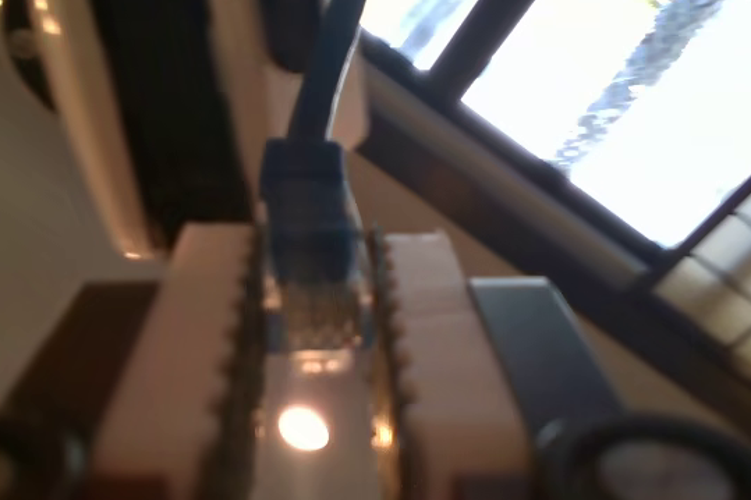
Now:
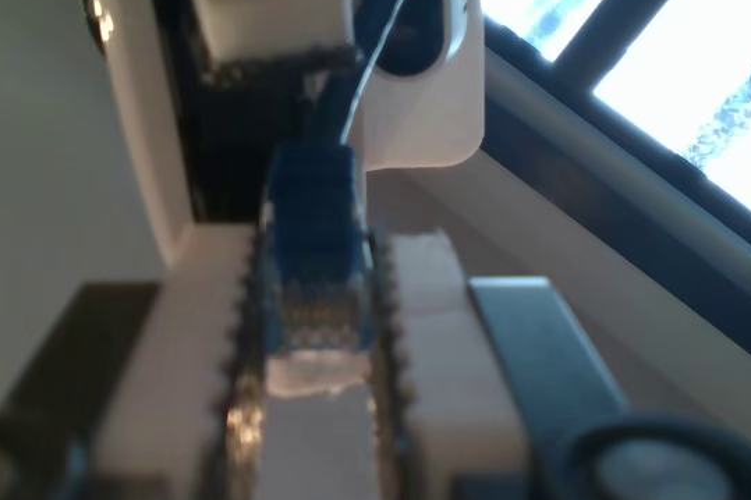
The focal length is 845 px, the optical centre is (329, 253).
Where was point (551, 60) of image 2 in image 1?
[424, 70]
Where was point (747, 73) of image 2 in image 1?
[607, 82]
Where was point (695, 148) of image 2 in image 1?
[561, 153]
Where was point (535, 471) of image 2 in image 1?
on the gripper
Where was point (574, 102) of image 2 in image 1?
[447, 110]
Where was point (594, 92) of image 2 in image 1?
[464, 100]
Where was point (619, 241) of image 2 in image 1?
[494, 242]
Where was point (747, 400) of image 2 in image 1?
[615, 387]
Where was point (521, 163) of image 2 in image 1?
[401, 169]
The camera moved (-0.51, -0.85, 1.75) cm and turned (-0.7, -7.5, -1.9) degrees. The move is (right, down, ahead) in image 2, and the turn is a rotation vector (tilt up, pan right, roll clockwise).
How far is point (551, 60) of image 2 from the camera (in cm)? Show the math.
In image 1: (424, 70)
Lens distortion: small
Without the rotation = (424, 70) rotated by (0.7, 7.5, 1.9) degrees = (545, 60)
Shift in x = 545 - 551 = -6 px, too small to triangulate
Depth: about 239.5 cm
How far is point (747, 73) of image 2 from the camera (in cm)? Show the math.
In image 1: (607, 82)
Lens distortion: small
Without the rotation = (607, 82) rotated by (0.7, 7.5, 1.9) degrees = (743, 73)
Shift in x = 743 - 747 = -4 px, too small to triangulate
Depth: about 227.0 cm
